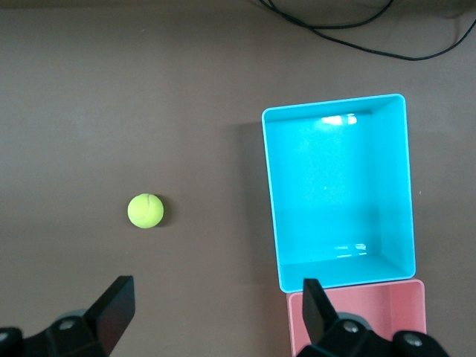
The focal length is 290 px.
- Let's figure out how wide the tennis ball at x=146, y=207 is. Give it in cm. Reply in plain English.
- Edge to edge, the tennis ball at x=146, y=207 spans 6.5 cm.
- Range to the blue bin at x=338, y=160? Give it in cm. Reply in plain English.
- Looking through the camera, the blue bin at x=338, y=160 is about 58.9 cm away.
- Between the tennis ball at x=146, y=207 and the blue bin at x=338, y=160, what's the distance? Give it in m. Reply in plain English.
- Going straight from the tennis ball at x=146, y=207 to the blue bin at x=338, y=160 covers 0.392 m.
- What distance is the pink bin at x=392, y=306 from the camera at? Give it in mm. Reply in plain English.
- The depth of the pink bin at x=392, y=306 is 598 mm.
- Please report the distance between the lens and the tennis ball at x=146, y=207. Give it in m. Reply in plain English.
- In camera coordinates, the tennis ball at x=146, y=207 has a depth of 0.542 m.
